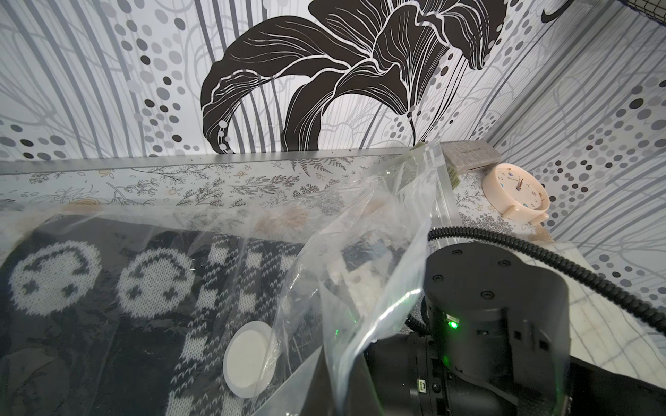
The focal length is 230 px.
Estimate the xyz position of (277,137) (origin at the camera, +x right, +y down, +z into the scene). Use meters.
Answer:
(-0.108, -0.123, 0.426)

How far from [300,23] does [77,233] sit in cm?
36.5

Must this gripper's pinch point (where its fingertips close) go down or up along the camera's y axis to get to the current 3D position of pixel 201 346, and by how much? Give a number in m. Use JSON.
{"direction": "down", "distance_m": 0.085}

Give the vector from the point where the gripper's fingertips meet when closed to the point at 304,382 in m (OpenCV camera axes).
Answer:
(-0.024, 0.067, 0.075)

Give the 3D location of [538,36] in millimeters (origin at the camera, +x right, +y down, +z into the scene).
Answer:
(377, -305, 439)

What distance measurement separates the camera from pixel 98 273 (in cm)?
25.9

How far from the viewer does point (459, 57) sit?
425 millimetres

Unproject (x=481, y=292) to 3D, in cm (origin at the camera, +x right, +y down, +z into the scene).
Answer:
(7.6, 4.1, 12.4)

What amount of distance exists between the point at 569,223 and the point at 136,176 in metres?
0.816

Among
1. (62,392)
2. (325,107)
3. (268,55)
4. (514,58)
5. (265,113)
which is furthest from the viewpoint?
(514,58)

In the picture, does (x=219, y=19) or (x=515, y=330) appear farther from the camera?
(x=219, y=19)

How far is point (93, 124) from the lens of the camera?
1.040 ft

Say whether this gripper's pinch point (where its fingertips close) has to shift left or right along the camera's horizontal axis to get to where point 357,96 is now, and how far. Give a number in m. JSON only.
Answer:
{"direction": "right", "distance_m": 0.037}

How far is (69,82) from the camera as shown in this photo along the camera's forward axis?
0.278m

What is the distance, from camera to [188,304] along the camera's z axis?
0.263 meters

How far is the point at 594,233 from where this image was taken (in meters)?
0.477

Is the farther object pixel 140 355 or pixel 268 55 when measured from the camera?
pixel 268 55

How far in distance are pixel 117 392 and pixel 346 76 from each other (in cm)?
45.2

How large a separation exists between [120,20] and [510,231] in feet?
2.142

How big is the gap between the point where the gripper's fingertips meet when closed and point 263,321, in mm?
207

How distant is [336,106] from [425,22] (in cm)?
17.8

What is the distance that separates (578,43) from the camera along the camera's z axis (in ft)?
1.500

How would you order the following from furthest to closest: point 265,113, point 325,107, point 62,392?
1. point 325,107
2. point 265,113
3. point 62,392

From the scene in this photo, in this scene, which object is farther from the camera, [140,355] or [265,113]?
[265,113]

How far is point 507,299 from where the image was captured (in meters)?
0.116

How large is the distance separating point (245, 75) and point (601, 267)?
738 mm

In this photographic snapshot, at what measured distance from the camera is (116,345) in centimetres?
23.0
